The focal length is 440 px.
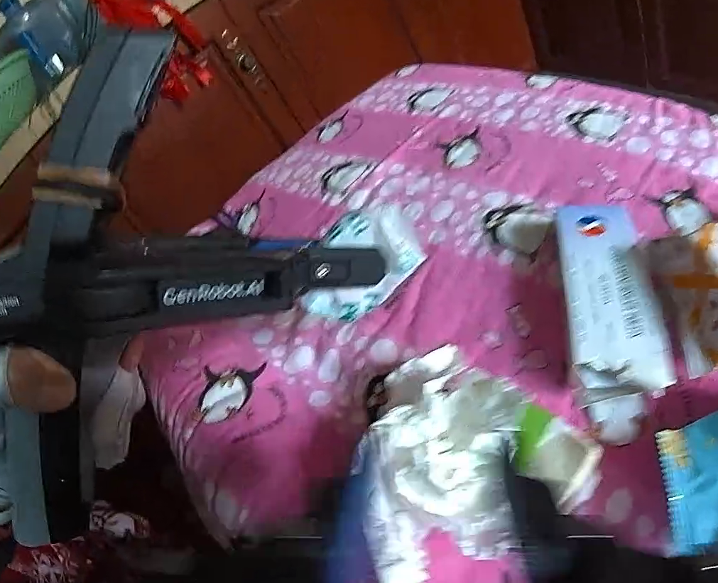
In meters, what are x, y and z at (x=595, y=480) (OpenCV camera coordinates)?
(0.101, 0.082, 0.158)

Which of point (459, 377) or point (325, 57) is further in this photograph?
point (325, 57)

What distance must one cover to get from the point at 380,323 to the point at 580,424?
0.446 ft

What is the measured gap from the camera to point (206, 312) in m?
0.121

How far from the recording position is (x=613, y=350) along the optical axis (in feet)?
0.561

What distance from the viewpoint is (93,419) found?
5.74 inches

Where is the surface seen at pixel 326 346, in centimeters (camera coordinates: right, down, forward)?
(-2.1, 3.5, 28.0)

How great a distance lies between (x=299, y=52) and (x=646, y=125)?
27.79 inches

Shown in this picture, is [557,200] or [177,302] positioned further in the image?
[557,200]

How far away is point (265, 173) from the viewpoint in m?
0.487

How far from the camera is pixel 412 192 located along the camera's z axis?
34.2 centimetres

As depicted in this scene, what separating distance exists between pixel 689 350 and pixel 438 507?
0.420 feet

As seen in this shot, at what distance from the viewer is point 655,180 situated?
0.240 meters

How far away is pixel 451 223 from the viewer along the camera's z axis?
30.0cm

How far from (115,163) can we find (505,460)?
0.168 metres

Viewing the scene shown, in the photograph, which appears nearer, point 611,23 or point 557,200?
point 557,200

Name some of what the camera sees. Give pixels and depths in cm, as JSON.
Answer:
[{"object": "crumpled white tissue", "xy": [446, 455], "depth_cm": 16.1}]

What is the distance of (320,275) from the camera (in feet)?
0.582
